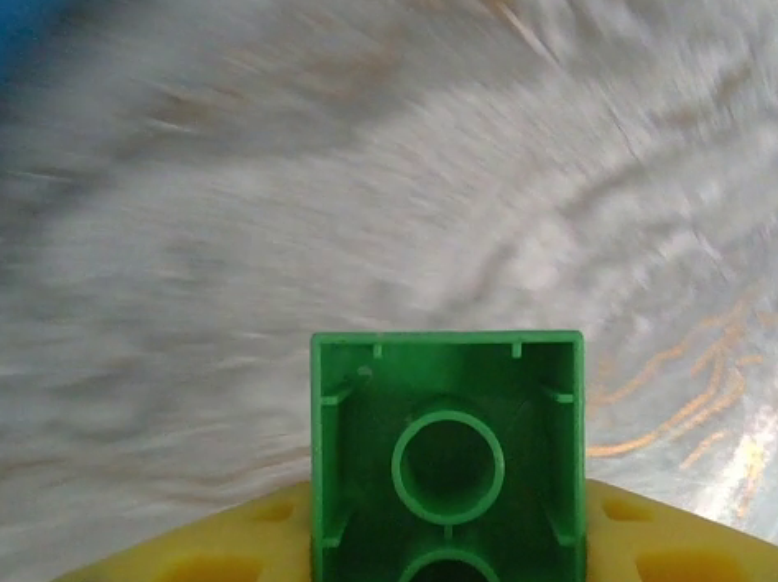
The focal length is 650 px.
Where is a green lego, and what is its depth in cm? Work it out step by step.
Location: (448, 535)
Edges: (314, 501), (583, 501)
Apparent span = 583 - 314 = 269 px
Physical span ~ 3.1 cm
Depth = focal length * physical span / apparent span = 650 * 3.1 / 269 = 7.5 cm
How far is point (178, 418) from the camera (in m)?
0.193
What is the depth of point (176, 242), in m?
0.196
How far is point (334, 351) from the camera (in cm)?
8.2
